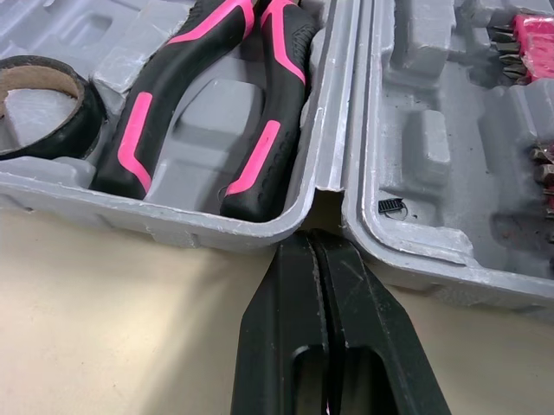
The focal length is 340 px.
Of the point at column 384, row 243 and the point at column 287, row 22, the one with the larger depth is the point at column 287, row 22.
Seen from the camera, the point at column 72, row 232 lies at a depth of 9.4 cm.
Between the point at column 446, row 117 and the point at column 15, row 294, the one closer to the camera is the point at column 15, row 294.
The point at column 467, row 15 appears at a camera distance of 13.4 cm.
The distance between the camera and the point at column 506, row 226 comes out to 9.9 cm.
The point at column 446, row 117 lies at a distance from the point at column 506, row 226 of about 4.3 cm.
